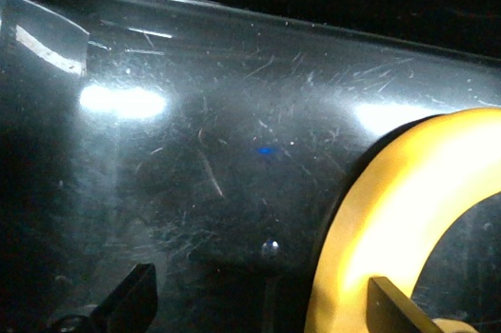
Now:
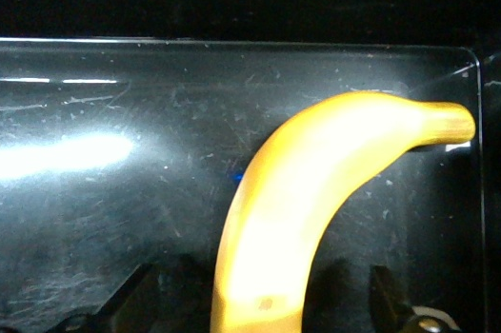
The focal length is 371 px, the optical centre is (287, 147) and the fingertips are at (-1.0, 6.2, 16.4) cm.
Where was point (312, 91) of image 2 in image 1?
[441, 96]
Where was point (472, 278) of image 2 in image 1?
out of view
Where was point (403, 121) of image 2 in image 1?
out of view
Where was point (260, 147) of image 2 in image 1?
[390, 143]
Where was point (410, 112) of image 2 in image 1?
out of view
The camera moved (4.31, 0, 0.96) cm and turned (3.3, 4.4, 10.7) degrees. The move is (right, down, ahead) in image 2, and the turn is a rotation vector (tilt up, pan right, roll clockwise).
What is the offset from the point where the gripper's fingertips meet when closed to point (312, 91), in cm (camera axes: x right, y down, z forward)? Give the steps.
Match in image 1: (441, 96)
Lens distortion: small
Corrected for the turn = (441, 96) rotated by (-3.3, -4.4, -10.7) degrees = (398, 95)
Parallax in x = 398 - 312 = 86 px
Pixels from centre = 398 - 287 = 111 px
Depth = (focal length * move right - pixels from centre * move ahead) / parallax = (371 * 4.31 - 111 * 0.96) / 86 = (1599.01 - 106.56) / 86 = 1492.45 / 86 = 17.4 cm
Right of the camera = (x - centre x) * depth / focal length = (312 - 287) * 17.4 / 371 = 1.2 cm
Down from the camera = (y - centre y) * depth / focal length = (91 - 147) * 17.4 / 371 = -2.6 cm
Offset = (right, down, depth) - fingertips = (1.2, -2.6, 17.4) - (-1.0, 6.2, 16.4) = (2.2, -8.8, 1.0) cm
Would closing now pinch that exact spot? no
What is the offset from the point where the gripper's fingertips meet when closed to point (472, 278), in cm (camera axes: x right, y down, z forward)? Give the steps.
Match in image 1: out of view, so can't triangulate
Estimated depth: about 17.4 cm
Right of the camera = (x - centre x) * depth / focal length = (472 - 287) * 17.4 / 371 = 8.7 cm
Down from the camera = (y - centre y) * depth / focal length = (278 - 147) * 17.4 / 371 = 6.1 cm
Offset = (right, down, depth) - fingertips = (8.7, 6.1, 17.4) - (-1.0, 6.2, 16.4) = (9.7, -0.1, 1.0) cm
Would closing now pinch that exact spot? no
